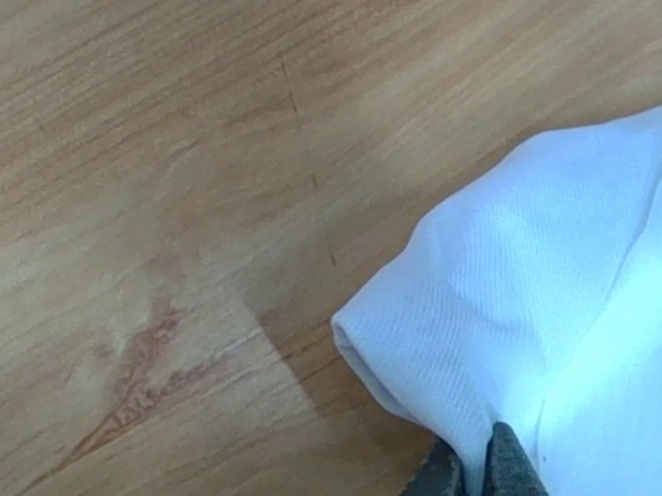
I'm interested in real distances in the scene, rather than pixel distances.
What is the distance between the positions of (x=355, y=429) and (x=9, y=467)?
48 millimetres

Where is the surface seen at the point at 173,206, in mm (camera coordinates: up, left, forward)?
(6, 21, 139)

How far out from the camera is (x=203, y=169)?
0.461ft

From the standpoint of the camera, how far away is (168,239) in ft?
0.454

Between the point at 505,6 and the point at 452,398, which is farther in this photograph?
the point at 505,6

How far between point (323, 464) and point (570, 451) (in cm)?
4.1

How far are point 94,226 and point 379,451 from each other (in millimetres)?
53

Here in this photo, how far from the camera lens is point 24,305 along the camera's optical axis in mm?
132

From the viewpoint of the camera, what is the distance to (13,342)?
0.131 m

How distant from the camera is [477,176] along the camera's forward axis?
154 mm

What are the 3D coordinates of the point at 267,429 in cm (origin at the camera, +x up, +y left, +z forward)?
(-2.7, 0.9, 14.1)

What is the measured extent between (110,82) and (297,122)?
26mm

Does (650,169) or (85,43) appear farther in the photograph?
(650,169)

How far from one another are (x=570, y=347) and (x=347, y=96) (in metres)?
0.053

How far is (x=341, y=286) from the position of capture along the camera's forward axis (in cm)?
14.6

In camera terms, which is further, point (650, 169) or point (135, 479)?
point (650, 169)

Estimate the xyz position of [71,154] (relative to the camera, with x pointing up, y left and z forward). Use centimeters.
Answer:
(1.2, 3.4, 13.5)

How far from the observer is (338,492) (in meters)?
0.144

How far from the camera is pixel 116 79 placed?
0.450ft

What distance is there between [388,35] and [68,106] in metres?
0.048

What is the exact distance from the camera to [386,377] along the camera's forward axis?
136 millimetres
